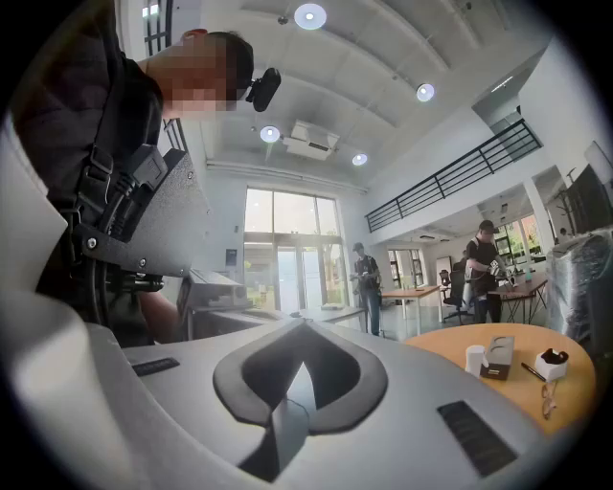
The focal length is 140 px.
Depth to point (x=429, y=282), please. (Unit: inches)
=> 275.9 inches
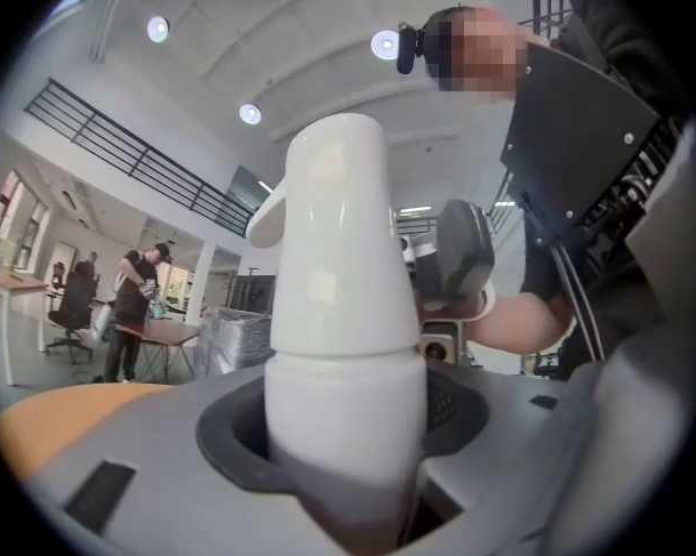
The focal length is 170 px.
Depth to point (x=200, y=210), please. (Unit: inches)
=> 138.9 inches
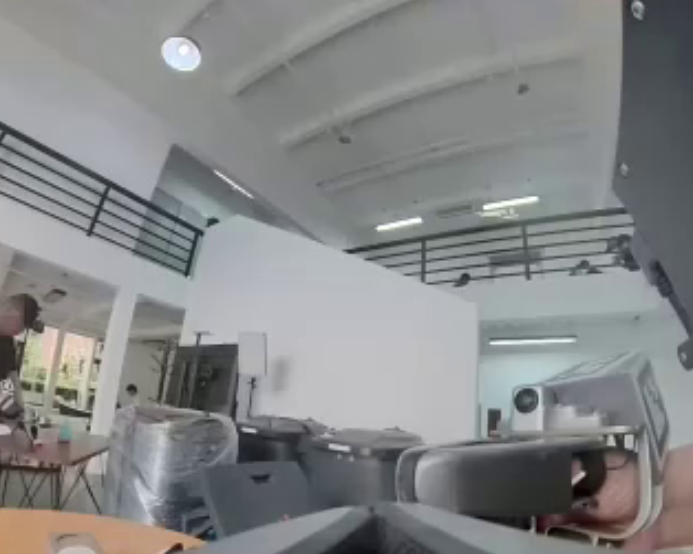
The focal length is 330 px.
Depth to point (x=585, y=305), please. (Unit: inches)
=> 142.6 inches
